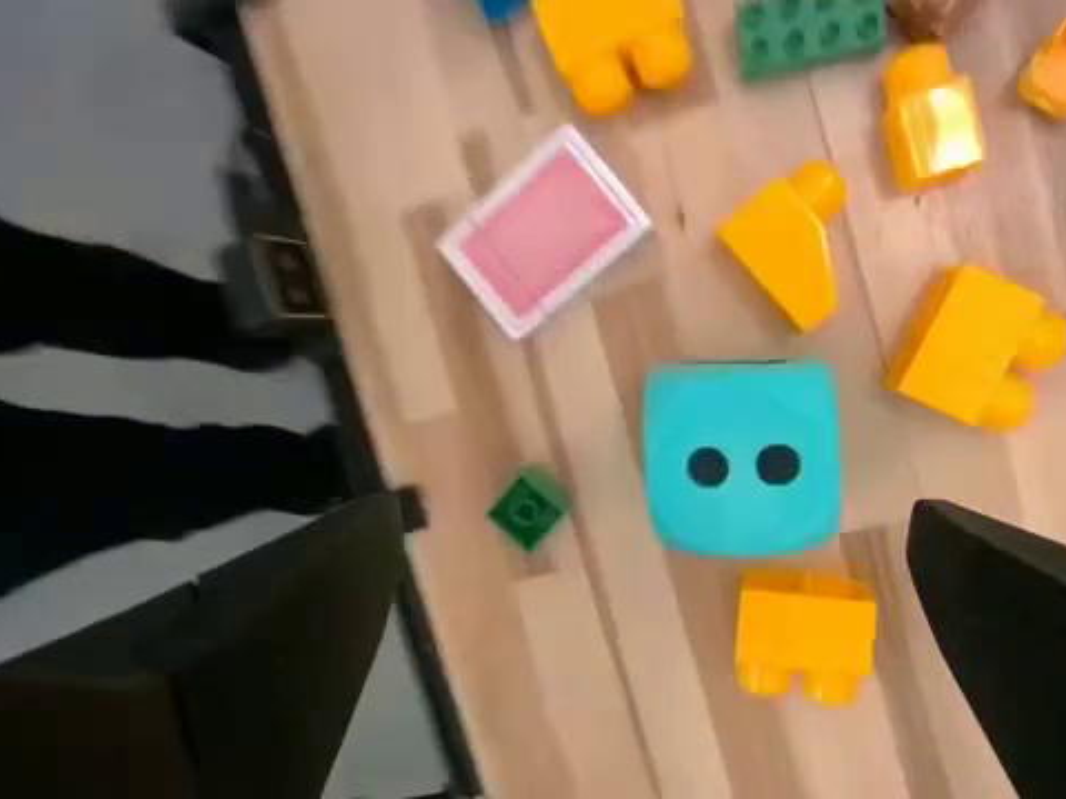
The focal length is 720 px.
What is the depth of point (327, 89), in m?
0.39
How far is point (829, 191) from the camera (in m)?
0.33
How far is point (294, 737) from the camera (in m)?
0.08
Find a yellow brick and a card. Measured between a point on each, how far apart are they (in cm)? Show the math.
Yellow brick: at (807, 633), depth ≈ 34.5 cm
Card: at (542, 229), depth ≈ 36.2 cm
Gap in the image plane ≈ 23.5 cm
Depth gap = 36.2 − 34.5 = 1.7 cm
Total distance = √(gap in the image plane² + depth gap²) = √(23.5² + 1.7²) = 23.6 cm
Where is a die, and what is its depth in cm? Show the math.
Location: (740, 453)
Edge pixels: (645, 463), (840, 457)
Span in the image = √((840 − 645)² + (463 − 457)²) = 195 px
True span ≈ 7.9 cm
Depth = focal length × true span ÷ span in the image = 720 × 7.9 ÷ 195 = 29.2 cm
